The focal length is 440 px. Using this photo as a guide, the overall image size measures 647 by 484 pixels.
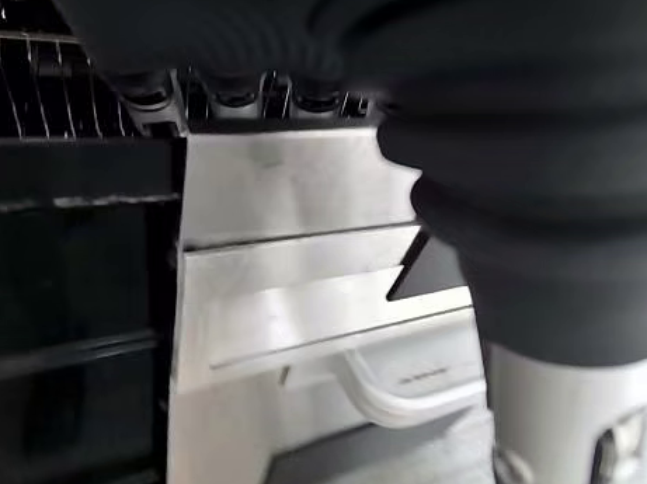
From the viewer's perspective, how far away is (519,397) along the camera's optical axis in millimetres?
69

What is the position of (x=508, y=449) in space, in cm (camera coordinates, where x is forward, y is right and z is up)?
(8.6, 3.7, -4.2)

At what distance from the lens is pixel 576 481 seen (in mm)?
85

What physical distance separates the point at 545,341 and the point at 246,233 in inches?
4.06

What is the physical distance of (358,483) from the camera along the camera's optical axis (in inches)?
24.34

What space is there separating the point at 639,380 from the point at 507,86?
5.0 cm

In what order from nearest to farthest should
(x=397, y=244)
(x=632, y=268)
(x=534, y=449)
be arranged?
(x=632, y=268), (x=534, y=449), (x=397, y=244)

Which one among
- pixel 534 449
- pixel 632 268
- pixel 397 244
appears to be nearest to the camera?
pixel 632 268

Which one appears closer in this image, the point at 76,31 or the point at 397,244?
the point at 76,31

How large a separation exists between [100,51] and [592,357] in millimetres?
89

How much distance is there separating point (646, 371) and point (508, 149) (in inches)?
1.75

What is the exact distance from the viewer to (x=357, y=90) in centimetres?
8.0

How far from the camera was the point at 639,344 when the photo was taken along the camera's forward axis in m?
0.060

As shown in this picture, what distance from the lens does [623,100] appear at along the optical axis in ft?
0.162

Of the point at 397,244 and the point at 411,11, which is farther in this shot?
the point at 397,244

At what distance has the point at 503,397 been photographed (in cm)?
7.3

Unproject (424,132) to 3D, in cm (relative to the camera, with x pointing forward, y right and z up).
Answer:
(6.3, 1.4, 1.5)

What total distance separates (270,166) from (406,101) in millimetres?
79

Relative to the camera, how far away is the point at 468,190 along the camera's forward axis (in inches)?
2.36

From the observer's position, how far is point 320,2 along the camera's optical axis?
63 millimetres

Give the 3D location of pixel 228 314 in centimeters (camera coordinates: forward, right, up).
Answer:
(12.5, -2.8, -2.1)

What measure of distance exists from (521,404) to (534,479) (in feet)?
0.099
